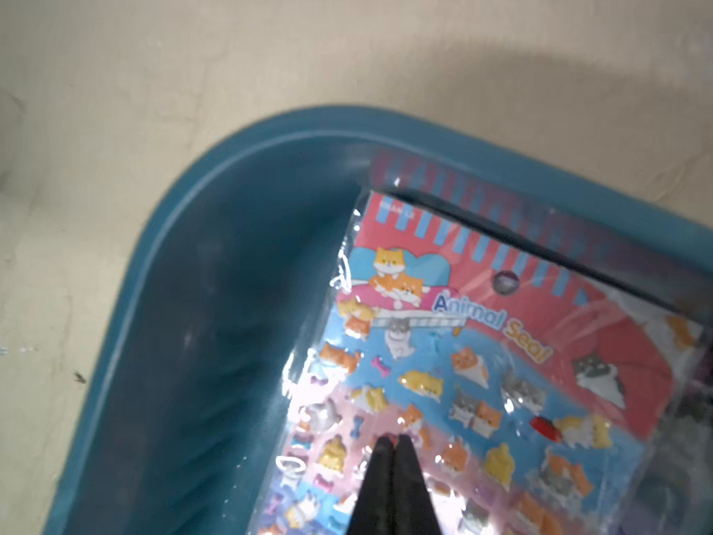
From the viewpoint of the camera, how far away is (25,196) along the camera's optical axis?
0.636ft

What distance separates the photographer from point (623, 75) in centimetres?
10.8

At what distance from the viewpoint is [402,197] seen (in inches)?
4.26

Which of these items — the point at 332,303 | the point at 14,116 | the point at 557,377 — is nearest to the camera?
the point at 557,377

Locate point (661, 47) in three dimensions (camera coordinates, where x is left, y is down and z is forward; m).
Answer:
(-0.099, -0.066, 0.104)

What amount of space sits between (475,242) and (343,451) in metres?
0.075

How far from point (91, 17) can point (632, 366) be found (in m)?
0.253

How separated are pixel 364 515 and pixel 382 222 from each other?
2.74 inches

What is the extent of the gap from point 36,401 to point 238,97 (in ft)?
0.576

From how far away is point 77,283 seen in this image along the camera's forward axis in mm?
185

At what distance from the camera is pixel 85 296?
0.184 m

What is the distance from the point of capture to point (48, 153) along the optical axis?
18.8 cm

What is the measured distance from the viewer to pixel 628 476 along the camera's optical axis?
0.090 m

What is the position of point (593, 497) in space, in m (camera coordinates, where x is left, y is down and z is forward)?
(-0.067, 0.060, 0.094)

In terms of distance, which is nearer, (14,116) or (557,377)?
(557,377)

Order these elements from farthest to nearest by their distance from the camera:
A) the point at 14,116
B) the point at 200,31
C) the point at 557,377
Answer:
the point at 14,116 > the point at 200,31 > the point at 557,377

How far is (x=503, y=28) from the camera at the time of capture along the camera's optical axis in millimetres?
119

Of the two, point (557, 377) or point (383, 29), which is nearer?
point (557, 377)

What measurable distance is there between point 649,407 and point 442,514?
66 millimetres

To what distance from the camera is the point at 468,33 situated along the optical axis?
0.123 m

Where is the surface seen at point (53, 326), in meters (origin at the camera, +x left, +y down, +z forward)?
(0.147, 0.027, 0.191)

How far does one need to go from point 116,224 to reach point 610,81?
0.210 m

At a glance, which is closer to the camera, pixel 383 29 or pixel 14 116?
pixel 383 29
